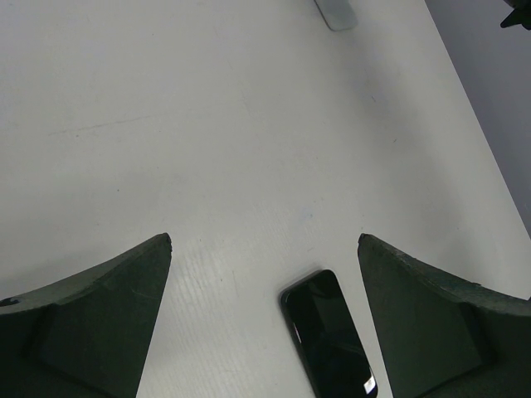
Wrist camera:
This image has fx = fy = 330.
### Check the distance from my fingertips to the phone. [inches] Answer in JSON.
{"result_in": 8.4}

